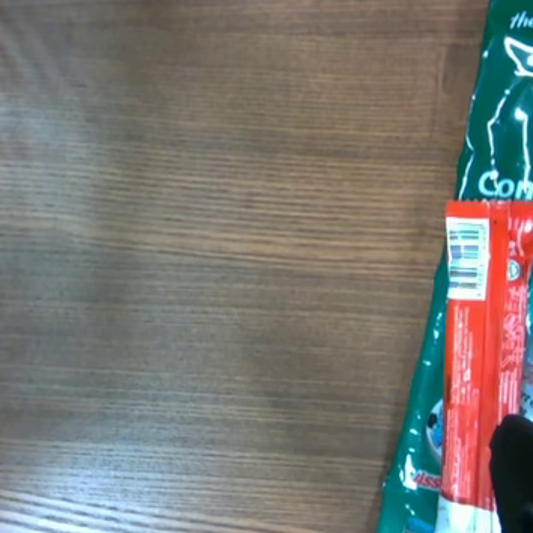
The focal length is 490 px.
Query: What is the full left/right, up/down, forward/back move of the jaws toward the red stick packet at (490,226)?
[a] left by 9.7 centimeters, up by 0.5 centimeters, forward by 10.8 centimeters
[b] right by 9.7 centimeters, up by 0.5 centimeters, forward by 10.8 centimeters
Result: [b]
